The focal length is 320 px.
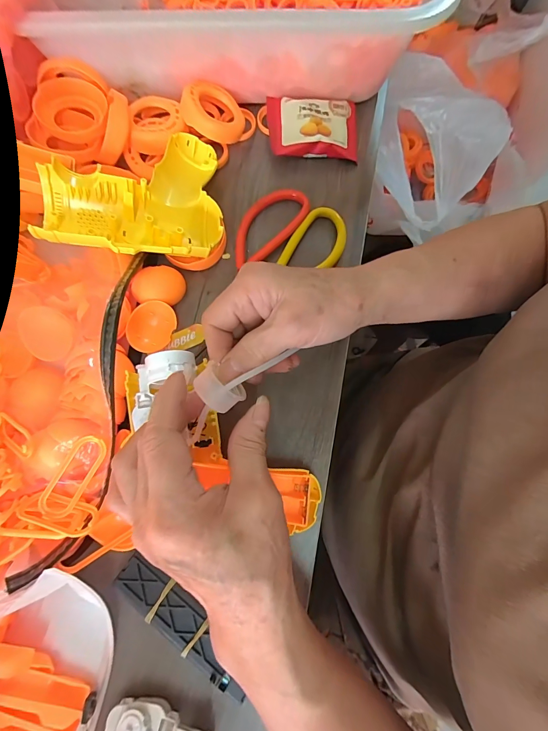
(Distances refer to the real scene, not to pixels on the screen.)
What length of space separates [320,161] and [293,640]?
1.204 ft

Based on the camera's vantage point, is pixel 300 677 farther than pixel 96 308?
No

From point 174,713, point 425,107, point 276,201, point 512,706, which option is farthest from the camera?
point 425,107

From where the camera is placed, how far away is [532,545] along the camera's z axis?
0.456ft

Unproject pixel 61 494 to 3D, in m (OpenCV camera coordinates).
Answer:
(-0.140, 0.085, 0.212)

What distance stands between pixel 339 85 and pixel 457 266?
0.714 ft

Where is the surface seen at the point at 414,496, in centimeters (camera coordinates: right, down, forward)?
(10.1, 9.5, 23.4)

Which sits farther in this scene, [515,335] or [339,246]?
[339,246]

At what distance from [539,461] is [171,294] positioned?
263mm

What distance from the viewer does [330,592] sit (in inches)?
11.29

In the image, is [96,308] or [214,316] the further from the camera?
[96,308]

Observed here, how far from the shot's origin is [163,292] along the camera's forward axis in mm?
268

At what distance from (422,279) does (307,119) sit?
202mm

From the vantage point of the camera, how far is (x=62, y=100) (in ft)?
0.962

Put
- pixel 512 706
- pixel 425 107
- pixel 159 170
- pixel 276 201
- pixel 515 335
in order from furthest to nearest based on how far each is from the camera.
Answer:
1. pixel 425 107
2. pixel 276 201
3. pixel 159 170
4. pixel 515 335
5. pixel 512 706

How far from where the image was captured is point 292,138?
0.301m

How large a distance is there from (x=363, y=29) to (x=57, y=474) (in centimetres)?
38.4

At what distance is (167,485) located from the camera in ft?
0.455

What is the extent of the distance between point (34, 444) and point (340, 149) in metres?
0.346

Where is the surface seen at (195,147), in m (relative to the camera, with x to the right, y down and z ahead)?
(-0.072, -0.200, 0.296)

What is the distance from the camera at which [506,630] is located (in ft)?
0.444

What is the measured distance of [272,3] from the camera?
1.005 ft

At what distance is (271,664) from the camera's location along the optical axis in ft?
0.482
